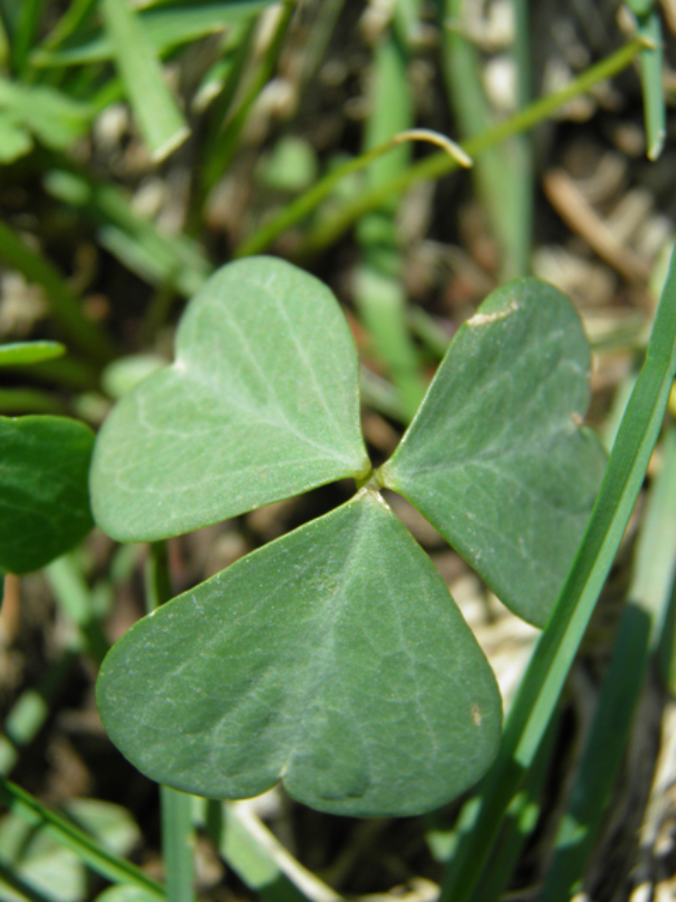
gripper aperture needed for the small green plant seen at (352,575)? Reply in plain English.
It measures about 1.9cm.
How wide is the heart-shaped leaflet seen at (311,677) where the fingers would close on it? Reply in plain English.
Looks like 1.2cm.
